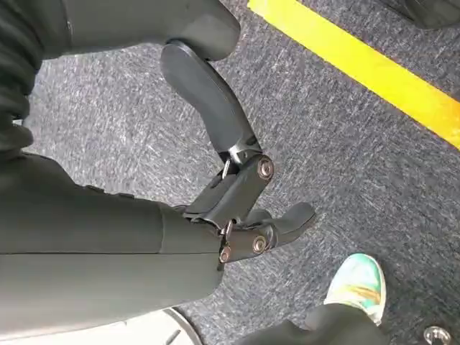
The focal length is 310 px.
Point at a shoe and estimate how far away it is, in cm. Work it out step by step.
Pixel: (359, 284)
Endpoints: (335, 275), (386, 295)
Apparent size = sqrt((386 - 335)^2 + (295 - 275)^2) = 55 px
Physical size ≈ 10.3 cm
Depth = focal length * physical size / apparent size = 310 * 10.3 / 55 = 58.1 cm
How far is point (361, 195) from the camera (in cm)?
62.7
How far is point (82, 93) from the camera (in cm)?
91.1
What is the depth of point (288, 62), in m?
0.622
